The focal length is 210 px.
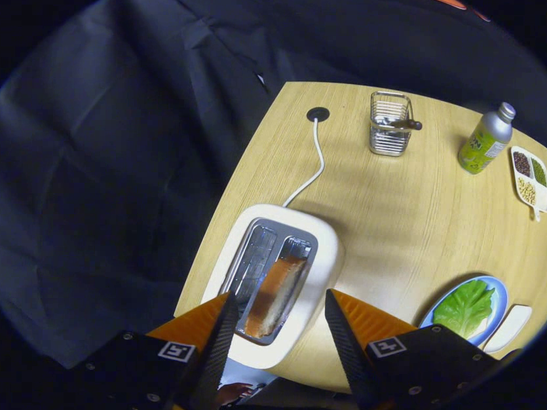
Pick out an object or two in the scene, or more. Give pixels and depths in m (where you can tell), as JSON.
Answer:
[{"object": "bench", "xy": [411, 225], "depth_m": 0.318}, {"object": "blue plate", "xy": [499, 291]}, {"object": "round black grommet", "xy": [318, 114], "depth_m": 0.480}]

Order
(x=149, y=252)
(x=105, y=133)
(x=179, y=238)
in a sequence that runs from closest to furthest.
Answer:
(x=105, y=133) → (x=149, y=252) → (x=179, y=238)

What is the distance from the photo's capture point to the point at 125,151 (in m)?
0.473

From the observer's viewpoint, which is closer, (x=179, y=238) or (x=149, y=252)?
(x=149, y=252)

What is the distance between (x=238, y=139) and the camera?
0.829 m

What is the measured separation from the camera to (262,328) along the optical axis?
0.565 feet

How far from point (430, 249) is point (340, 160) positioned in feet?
0.867

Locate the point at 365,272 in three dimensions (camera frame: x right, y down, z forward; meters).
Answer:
(0.154, 0.131, 0.321)

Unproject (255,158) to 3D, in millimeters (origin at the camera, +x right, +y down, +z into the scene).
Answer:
(-44, -125, 497)

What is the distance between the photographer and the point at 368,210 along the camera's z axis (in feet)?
1.173

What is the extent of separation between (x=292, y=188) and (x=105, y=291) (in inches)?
23.78

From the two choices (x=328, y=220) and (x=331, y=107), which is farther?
(x=331, y=107)

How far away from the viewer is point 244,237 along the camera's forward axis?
0.246 meters

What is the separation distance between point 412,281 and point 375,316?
0.268 metres

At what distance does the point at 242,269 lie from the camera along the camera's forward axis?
23.5 cm

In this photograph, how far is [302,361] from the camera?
29.1 cm

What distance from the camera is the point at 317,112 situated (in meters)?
0.482

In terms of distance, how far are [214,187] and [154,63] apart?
59.9 cm
